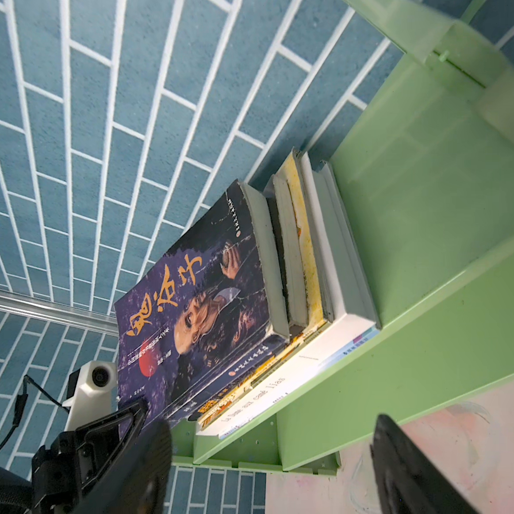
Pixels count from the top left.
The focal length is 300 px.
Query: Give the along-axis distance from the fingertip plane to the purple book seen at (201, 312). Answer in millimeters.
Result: 143 mm
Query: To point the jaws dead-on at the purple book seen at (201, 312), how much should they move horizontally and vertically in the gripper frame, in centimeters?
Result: left by 5.3 cm; down by 6.2 cm
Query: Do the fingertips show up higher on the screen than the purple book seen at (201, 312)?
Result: no
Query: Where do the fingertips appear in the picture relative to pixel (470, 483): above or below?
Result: above
